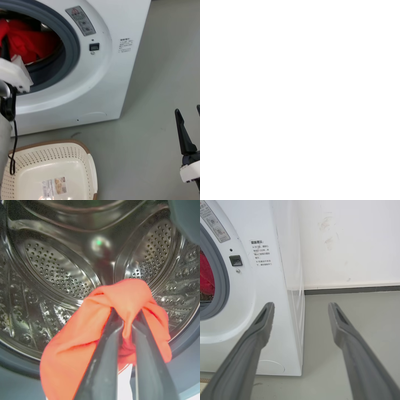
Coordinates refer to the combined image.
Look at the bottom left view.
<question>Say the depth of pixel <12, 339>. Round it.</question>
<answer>25 cm</answer>
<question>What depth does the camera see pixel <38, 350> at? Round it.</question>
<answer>28 cm</answer>
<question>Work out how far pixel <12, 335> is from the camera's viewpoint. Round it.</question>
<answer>25 cm</answer>
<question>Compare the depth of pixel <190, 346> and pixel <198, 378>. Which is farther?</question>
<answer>pixel <190, 346></answer>
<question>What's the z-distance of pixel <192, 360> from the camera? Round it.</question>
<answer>18 cm</answer>
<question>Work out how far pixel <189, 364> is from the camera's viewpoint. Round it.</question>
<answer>18 cm</answer>
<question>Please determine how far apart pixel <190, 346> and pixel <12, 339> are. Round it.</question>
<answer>28 cm</answer>
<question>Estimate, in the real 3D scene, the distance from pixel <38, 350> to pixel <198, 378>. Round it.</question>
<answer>27 cm</answer>
